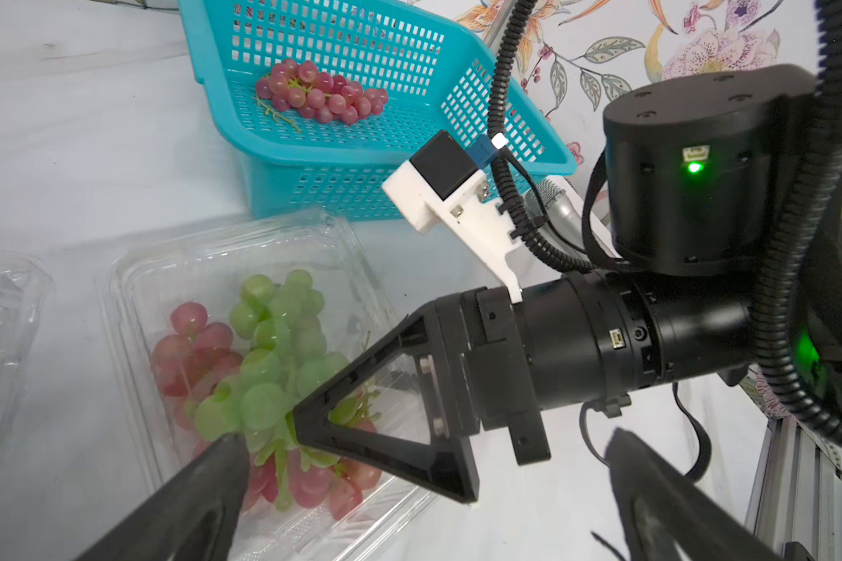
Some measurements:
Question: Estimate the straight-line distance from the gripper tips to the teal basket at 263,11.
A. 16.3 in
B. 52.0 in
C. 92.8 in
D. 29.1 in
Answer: A

